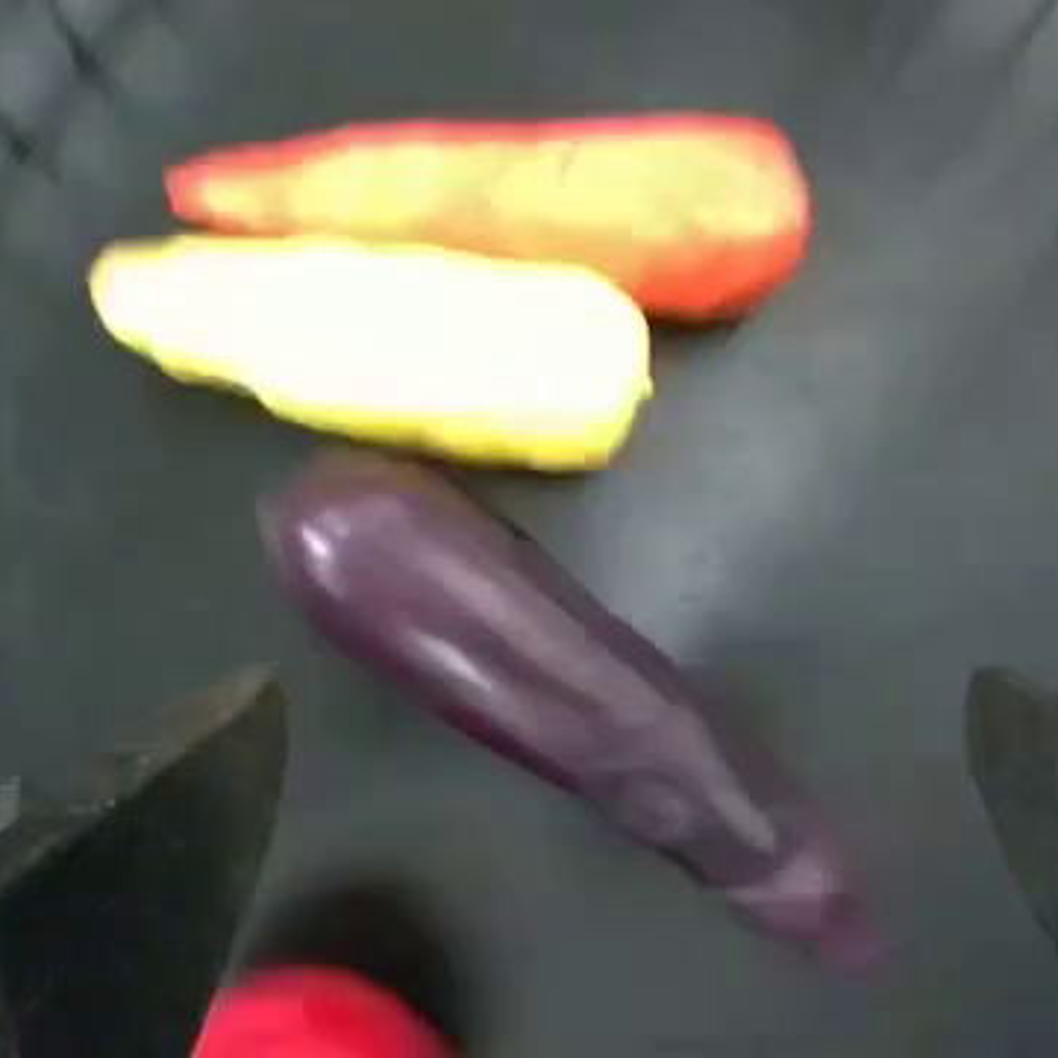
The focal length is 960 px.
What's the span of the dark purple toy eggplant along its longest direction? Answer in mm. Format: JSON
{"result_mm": 148}
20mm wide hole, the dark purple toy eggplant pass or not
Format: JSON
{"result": false}
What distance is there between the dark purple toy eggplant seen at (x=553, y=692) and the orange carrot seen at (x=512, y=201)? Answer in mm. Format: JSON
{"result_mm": 101}
